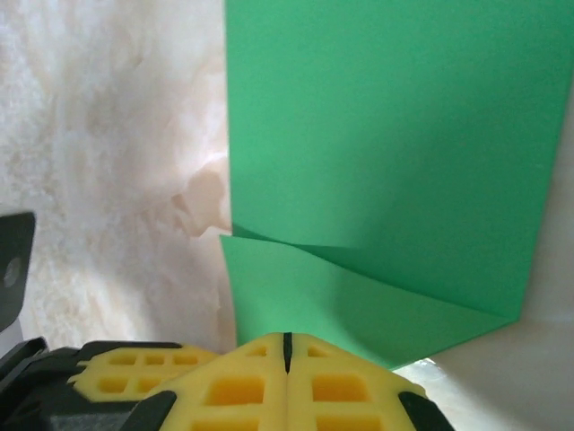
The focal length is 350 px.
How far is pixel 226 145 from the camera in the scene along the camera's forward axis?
132 millimetres

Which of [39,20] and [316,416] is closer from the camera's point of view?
[316,416]

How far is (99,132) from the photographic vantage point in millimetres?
209

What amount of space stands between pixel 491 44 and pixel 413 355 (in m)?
0.076

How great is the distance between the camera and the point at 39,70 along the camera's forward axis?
10.33 inches

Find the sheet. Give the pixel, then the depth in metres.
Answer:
(386, 153), 0.091 metres

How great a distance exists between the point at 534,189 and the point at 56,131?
0.296 metres

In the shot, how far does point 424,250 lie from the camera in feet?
0.289

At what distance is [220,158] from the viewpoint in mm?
136

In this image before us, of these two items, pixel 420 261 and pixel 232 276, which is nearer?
pixel 420 261

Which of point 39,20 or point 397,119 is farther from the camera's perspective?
point 39,20

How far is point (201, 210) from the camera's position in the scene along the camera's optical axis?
0.494 ft

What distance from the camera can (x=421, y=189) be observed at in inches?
3.39

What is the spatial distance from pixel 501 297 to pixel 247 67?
0.327 feet

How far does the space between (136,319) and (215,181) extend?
5.04 inches

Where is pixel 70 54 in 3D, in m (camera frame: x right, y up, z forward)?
(-0.135, 0.102, 0.217)

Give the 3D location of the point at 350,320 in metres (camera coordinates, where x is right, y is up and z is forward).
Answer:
(0.019, -0.030, 0.105)

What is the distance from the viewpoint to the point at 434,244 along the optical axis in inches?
3.40
